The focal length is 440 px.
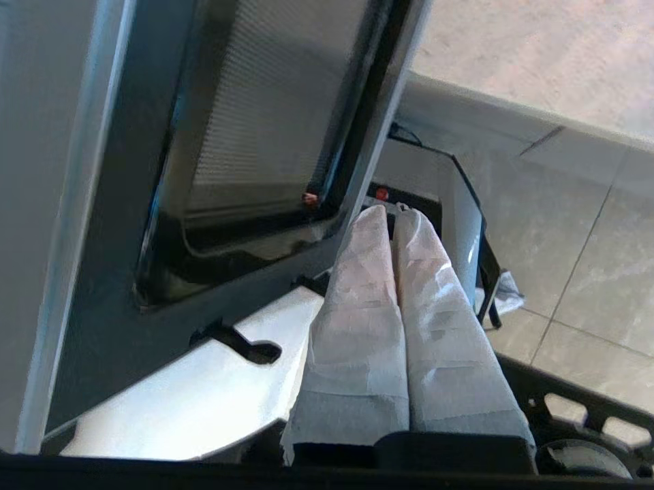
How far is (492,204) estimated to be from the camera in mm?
1076

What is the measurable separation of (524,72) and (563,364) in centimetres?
100.4

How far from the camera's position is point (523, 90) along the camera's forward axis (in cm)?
30.8

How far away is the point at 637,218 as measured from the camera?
965mm

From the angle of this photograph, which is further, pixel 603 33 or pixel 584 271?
pixel 584 271

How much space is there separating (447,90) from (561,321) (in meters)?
0.945

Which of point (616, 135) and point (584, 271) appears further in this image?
point (584, 271)

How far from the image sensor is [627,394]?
3.452 feet

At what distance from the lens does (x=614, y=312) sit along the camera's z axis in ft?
3.349

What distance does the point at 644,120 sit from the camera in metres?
0.289

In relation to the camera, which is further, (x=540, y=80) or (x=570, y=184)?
(x=570, y=184)

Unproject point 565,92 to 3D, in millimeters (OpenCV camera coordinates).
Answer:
(168, -107, 300)

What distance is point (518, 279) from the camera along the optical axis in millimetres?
1089

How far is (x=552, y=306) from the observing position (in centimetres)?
107.1

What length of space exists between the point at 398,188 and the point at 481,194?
277 millimetres

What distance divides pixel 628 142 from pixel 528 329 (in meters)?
0.908

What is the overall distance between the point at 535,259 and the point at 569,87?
2.806 feet

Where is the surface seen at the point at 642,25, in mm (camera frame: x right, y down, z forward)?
(207, -145, 276)

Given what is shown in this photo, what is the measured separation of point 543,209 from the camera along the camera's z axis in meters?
1.036

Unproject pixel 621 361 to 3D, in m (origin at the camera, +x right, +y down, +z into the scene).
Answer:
(0.723, 0.285, 1.034)

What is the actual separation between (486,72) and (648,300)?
0.964m
